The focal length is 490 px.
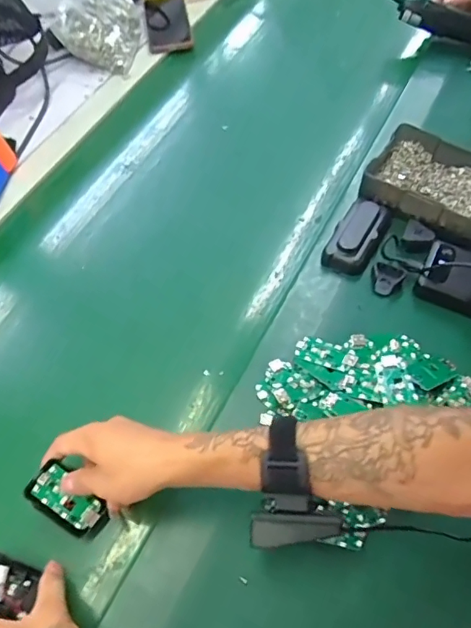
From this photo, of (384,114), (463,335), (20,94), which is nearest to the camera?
(463,335)

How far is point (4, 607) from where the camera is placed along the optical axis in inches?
15.48

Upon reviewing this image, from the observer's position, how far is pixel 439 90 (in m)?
0.779

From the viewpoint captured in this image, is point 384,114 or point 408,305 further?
point 384,114

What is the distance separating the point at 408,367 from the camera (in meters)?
0.497

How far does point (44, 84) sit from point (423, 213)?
64.8cm

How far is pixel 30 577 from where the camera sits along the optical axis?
1.365ft

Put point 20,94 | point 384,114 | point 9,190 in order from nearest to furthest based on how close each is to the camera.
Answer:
point 9,190 < point 20,94 < point 384,114

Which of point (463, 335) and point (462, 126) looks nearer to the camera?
point (463, 335)

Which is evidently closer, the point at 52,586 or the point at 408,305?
the point at 52,586

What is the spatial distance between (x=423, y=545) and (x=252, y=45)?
0.874 metres

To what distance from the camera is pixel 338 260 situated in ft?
1.905

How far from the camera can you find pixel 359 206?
625 millimetres

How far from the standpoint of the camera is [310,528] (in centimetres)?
36.9

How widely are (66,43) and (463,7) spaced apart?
662 millimetres

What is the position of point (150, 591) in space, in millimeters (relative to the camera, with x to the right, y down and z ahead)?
(-73, 239, 409)

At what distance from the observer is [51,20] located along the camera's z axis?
0.859 meters

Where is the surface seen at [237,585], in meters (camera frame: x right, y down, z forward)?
(0.002, 0.235, 0.413)

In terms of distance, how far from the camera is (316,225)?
2.131ft

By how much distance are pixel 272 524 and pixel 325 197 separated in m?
0.447

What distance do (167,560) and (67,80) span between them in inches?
30.77

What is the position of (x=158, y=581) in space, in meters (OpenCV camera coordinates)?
(-0.067, 0.233, 0.414)

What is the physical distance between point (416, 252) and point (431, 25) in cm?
46.7
